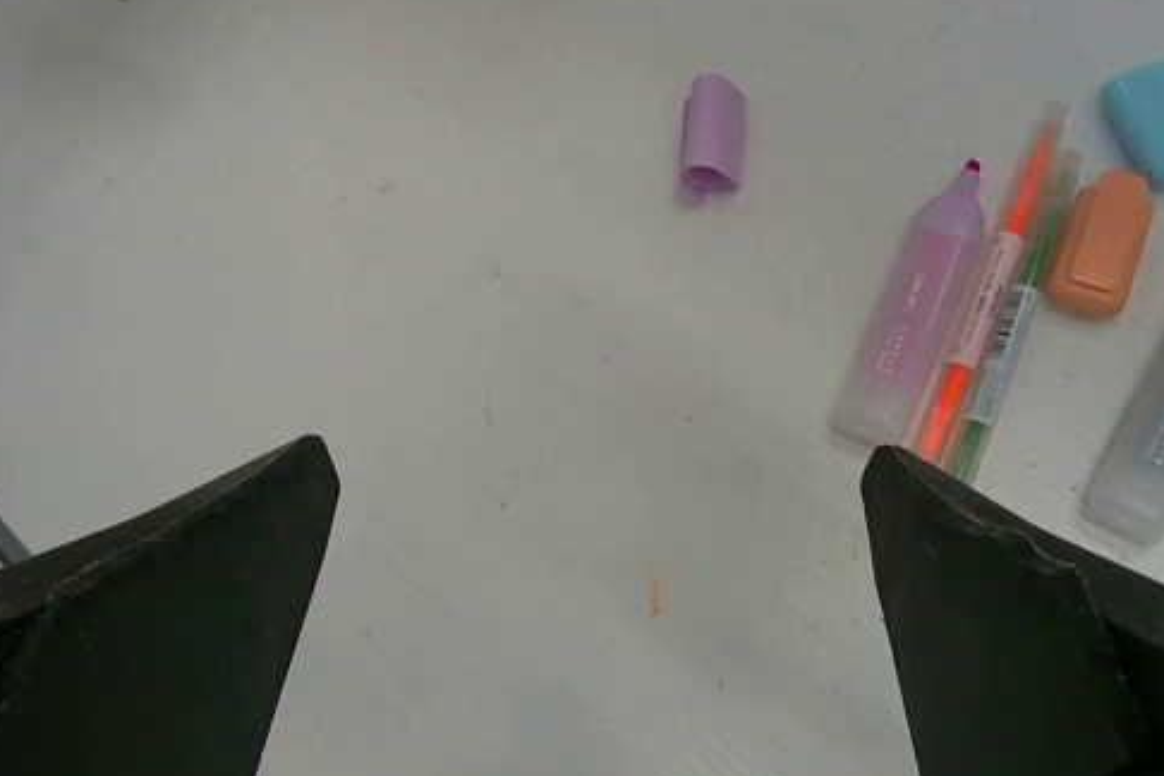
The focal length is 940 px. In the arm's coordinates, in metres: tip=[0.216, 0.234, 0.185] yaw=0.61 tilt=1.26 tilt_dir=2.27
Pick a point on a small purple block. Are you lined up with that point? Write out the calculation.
Small purple block: at (717, 108)
Spot straight below the gripper: (746, 595)
Offset right in the image ≈ -0.001 m
Offset up in the image ≈ 0.168 m
Image right, in the arm's axes = (cos(yaw), sin(yaw)) = (cos(0.61), sin(0.61)) = (0.820, 0.573)
Image up, in the arm's axes = (-sin(yaw), cos(yaw)) = (-0.573, 0.820)
Move = offset right × image right + offset up × image up = -0.001 × (0.820, 0.573) + 0.168 × (-0.573, 0.820) = (-0.097, 0.137) m
Target = tip + move = (0.216, 0.234) + (-0.097, 0.137) = (0.119, 0.371) m
Distance to move = √((-0.097)² + 0.137²) = 0.168 m
Lined up (within 0.02 m)? 0.168 ≥ 0.02, so no
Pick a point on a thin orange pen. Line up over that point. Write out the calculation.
Thin orange pen: at (966, 348)
Spot straight below the gripper: (746, 595)
Offset right in the image ≈ 0.075 m
Offset up in the image ≈ 0.074 m
Image right, in the arm's axes = (cos(yaw), sin(yaw)) = (cos(0.61), sin(0.61)) = (0.820, 0.573)
Image up, in the arm's axes = (-sin(yaw), cos(yaw)) = (-0.573, 0.820)
Move = offset right × image right + offset up × image up = 0.075 × (0.820, 0.573) + 0.074 × (-0.573, 0.820) = (0.019, 0.104) m
Target = tip + move = (0.216, 0.234) + (0.019, 0.104) = (0.235, 0.338) m
Distance to move = √(0.019² + 0.104²) = 0.106 m
Lined up to begin with (within 0.02 m)? 0.106 ≥ 0.02, so no
